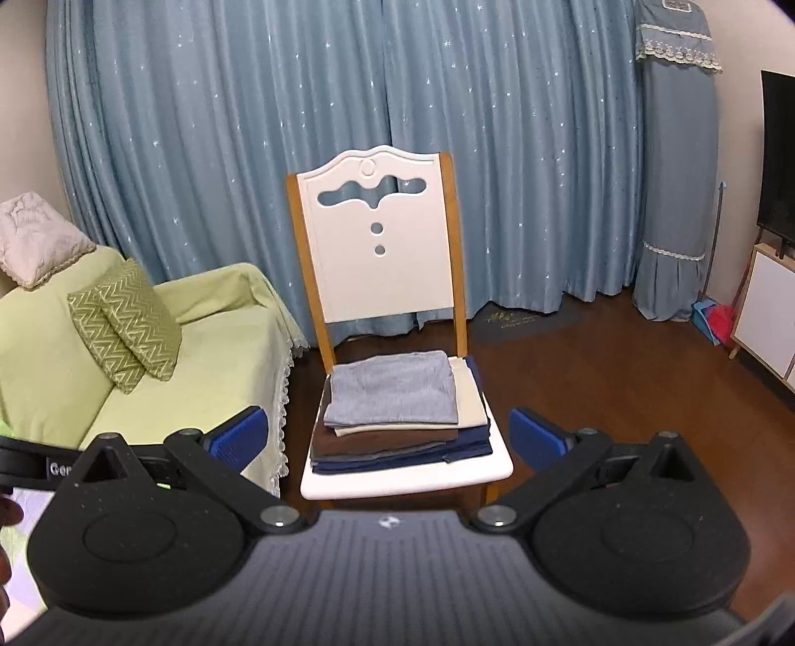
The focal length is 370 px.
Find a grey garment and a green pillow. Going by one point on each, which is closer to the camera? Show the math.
Grey garment: at (412, 386), depth ≈ 67.9 cm
Green pillow: at (136, 312), depth ≈ 99.1 cm
Comparison: 67.9 < 99.1
Closer to the camera: grey garment
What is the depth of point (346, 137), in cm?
134.2
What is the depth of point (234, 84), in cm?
113.9
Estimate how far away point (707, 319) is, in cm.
138.0
